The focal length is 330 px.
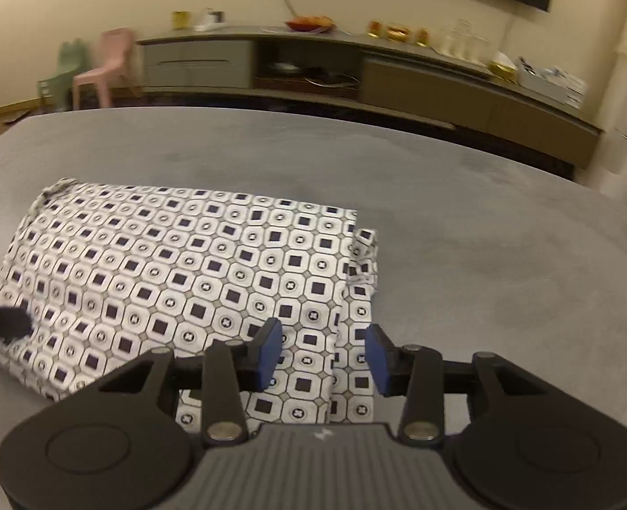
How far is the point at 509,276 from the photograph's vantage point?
0.785 feet

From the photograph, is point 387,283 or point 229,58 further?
point 229,58

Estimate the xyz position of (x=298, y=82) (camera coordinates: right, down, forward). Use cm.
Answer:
(-7.5, -80.1, 141.6)

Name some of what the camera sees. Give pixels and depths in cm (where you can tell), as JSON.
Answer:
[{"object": "sideboard", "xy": [367, 74], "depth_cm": 127.6}, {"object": "cloth", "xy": [189, 275]}]

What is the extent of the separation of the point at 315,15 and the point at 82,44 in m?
1.678

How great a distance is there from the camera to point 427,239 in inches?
10.34

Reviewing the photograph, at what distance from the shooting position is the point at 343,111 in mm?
1490

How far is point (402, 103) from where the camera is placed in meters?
1.323

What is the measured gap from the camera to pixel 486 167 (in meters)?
0.376

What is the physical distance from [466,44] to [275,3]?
39.06 inches

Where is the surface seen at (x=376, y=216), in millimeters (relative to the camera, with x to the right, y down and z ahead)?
(53, -33, 280)

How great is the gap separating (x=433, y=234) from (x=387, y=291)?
0.080m

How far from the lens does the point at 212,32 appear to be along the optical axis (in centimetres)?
131.7

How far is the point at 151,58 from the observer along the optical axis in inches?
54.63

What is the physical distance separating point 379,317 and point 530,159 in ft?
5.357

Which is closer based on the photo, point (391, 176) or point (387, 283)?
point (387, 283)

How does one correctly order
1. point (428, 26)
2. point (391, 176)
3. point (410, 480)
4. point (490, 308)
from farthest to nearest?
point (428, 26)
point (391, 176)
point (490, 308)
point (410, 480)

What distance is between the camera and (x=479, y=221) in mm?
289
